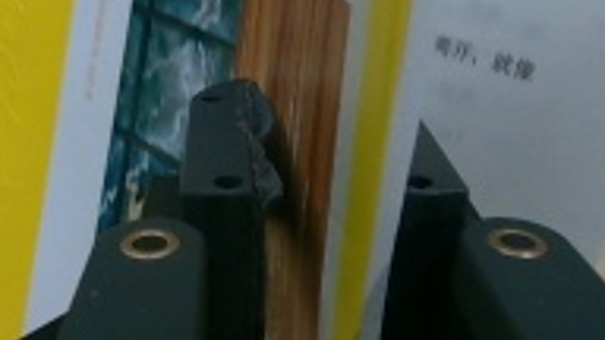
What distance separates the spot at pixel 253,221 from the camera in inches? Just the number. 3.3
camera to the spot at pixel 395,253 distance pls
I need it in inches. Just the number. 3.3
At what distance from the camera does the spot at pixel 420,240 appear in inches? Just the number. 3.3
